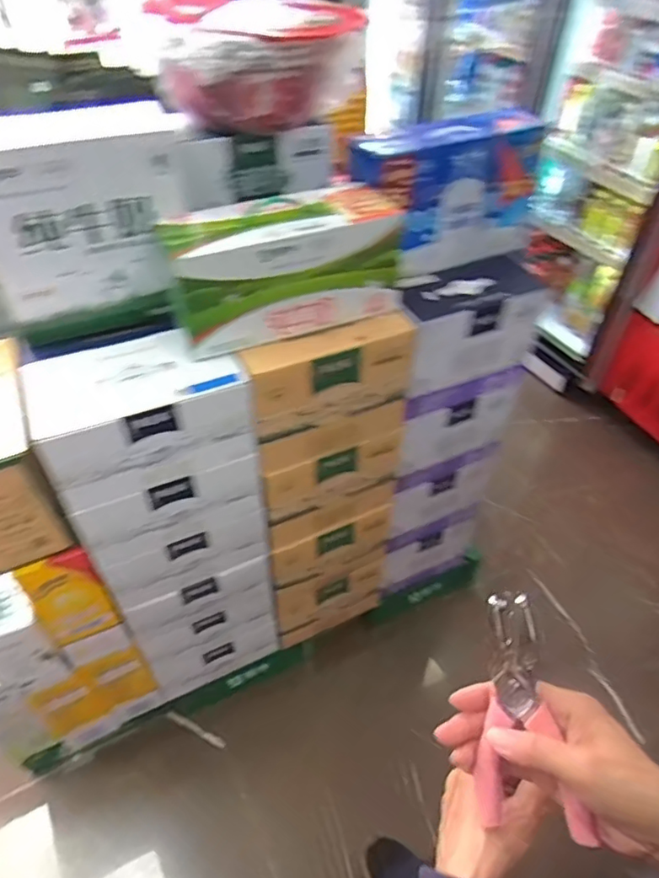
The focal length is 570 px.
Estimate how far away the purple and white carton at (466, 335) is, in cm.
102.3
